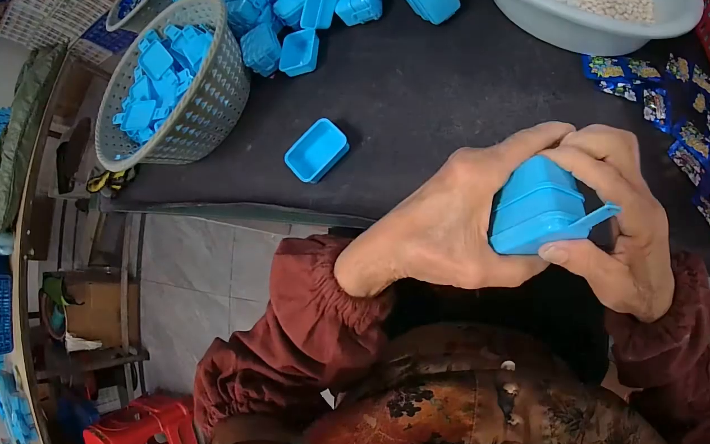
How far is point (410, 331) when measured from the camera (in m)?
0.355

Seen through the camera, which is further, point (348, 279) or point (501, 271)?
point (348, 279)

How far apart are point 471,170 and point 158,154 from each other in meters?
0.328

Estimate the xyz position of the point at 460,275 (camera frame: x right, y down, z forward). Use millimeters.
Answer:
(55, 28, 172)

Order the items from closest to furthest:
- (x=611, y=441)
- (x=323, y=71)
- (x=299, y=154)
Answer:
(x=611, y=441) < (x=299, y=154) < (x=323, y=71)

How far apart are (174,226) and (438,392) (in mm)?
1504

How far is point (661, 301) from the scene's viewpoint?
13.8cm

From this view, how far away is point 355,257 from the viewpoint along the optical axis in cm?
20.6

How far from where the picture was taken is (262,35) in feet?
1.159

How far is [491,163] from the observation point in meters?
0.162

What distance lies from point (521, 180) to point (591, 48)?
238 mm

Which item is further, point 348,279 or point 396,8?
point 396,8

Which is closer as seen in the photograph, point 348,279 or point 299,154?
point 348,279

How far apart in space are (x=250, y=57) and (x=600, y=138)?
352 mm

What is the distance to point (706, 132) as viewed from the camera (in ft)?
0.674

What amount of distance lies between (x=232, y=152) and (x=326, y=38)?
17.2 centimetres

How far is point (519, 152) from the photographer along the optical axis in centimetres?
16.3

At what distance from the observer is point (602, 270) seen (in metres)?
0.147

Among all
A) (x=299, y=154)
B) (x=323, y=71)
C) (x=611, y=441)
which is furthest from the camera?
(x=323, y=71)

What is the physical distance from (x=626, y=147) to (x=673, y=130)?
0.590 ft

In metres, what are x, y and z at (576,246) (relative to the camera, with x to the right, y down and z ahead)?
(0.112, 0.010, 0.150)

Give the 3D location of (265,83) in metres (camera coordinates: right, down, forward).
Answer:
(-0.114, -0.169, 0.385)

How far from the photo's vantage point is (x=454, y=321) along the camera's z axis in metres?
0.346
